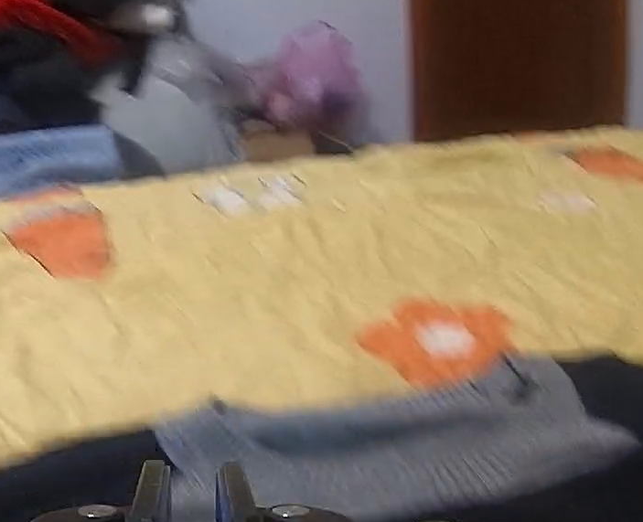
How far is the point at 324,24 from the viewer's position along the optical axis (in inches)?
82.59

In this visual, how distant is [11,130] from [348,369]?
1463 millimetres

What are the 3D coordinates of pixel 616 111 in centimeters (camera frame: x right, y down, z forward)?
(121.5, -60.9, 255.6)

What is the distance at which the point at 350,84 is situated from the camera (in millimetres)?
2182

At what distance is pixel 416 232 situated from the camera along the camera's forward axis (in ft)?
1.815

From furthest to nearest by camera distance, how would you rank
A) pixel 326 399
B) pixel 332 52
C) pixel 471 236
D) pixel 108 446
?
1. pixel 332 52
2. pixel 471 236
3. pixel 326 399
4. pixel 108 446

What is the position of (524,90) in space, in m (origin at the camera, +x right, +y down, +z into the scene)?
(0.786, -0.643, 2.465)

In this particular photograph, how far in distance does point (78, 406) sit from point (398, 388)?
0.171m

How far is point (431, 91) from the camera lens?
2.418 meters

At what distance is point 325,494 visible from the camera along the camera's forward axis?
27.1cm

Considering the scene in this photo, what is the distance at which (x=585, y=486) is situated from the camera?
9.53 inches

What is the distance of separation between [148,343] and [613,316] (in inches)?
11.78

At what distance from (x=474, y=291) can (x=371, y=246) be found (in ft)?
0.341

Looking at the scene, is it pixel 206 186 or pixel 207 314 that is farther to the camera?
pixel 206 186

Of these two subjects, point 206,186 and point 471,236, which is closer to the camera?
point 471,236

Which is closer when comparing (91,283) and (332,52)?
(91,283)

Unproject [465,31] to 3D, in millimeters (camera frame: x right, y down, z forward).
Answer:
(541, -825, 2346)

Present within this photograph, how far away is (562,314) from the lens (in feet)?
1.394

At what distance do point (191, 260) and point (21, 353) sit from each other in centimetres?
16.2

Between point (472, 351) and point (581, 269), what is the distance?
15.1cm

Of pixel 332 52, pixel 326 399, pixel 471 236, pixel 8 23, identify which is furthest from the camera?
pixel 332 52

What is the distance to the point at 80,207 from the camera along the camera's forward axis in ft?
2.082

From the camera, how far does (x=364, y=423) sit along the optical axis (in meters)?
0.305
